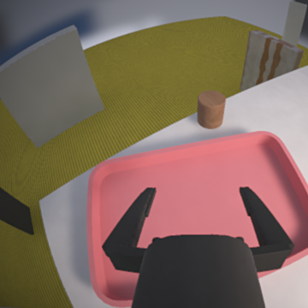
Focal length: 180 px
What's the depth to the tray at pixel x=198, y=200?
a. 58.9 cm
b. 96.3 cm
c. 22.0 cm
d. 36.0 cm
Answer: c
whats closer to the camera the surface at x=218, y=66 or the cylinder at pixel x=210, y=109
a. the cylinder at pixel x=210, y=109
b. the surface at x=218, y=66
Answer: a
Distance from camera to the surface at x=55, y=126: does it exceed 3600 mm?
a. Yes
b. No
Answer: b
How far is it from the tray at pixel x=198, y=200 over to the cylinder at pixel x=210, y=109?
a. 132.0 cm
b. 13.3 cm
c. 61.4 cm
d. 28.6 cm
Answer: b
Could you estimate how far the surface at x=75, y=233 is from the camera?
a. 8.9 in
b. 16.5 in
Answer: a
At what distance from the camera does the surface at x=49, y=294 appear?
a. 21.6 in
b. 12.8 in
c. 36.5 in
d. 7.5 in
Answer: c
